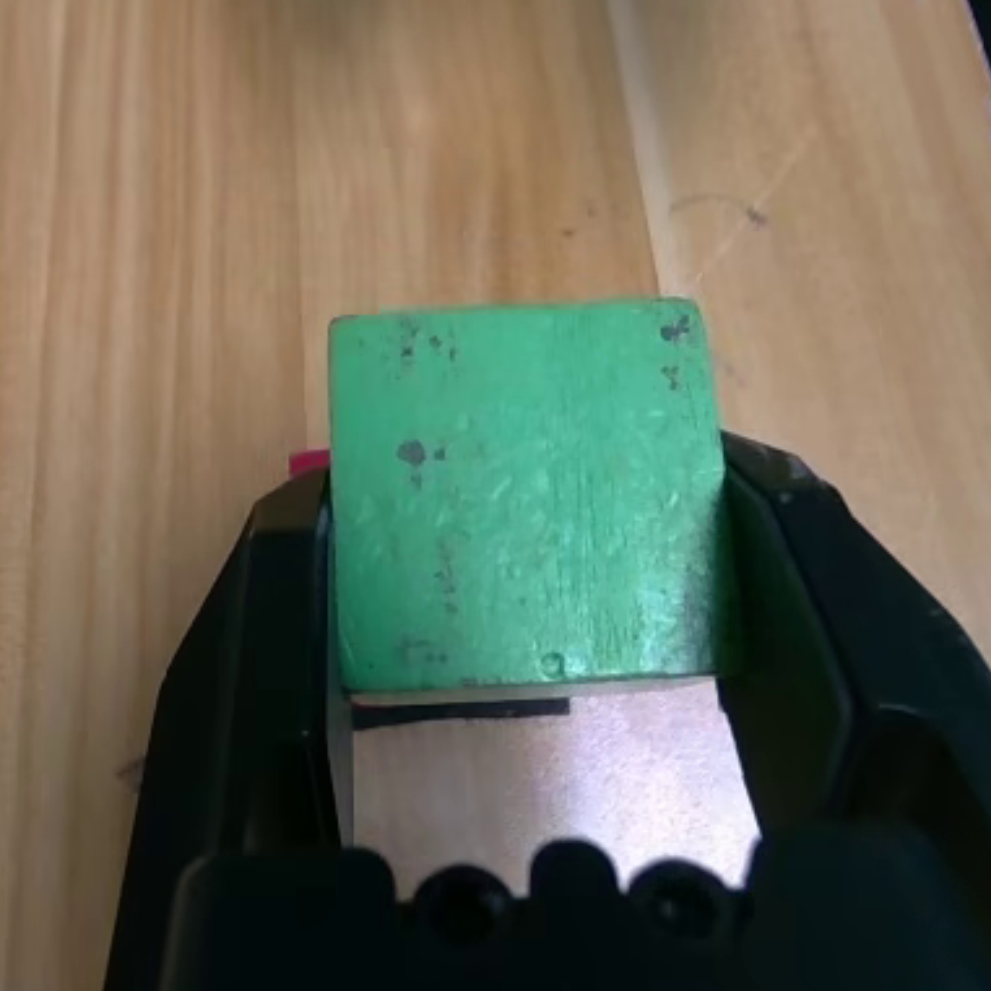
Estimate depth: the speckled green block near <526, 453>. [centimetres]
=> About 11.1 cm from the camera.
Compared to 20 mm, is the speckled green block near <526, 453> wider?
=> yes
